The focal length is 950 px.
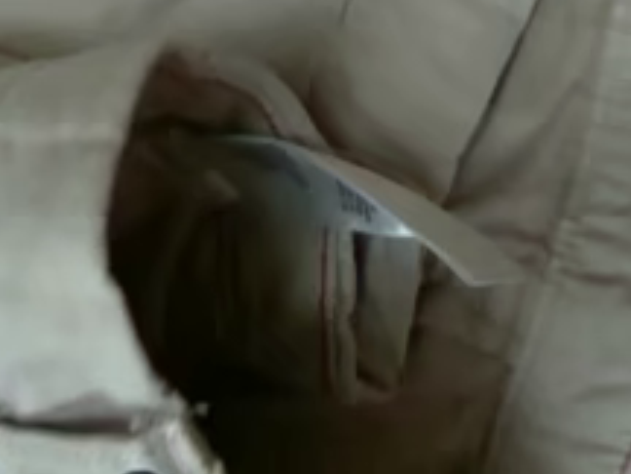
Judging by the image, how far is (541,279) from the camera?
0.235m

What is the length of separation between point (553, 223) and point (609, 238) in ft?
0.043

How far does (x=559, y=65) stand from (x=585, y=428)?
0.092 metres

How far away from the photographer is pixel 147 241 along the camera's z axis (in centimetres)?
22.7

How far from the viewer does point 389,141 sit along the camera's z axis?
0.781 ft

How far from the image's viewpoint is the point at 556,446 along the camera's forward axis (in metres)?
0.247

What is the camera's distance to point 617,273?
8.94 inches

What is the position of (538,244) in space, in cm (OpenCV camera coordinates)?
(5.4, 0.1, 23.2)

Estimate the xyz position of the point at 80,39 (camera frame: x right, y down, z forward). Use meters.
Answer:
(-0.066, -0.056, 0.264)

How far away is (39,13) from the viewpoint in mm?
266

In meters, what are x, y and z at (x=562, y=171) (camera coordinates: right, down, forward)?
(0.058, -0.016, 0.224)

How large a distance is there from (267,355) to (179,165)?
0.188 ft

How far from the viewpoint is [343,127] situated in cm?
24.1

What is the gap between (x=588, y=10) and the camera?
0.691 ft

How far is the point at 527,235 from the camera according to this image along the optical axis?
9.16 inches
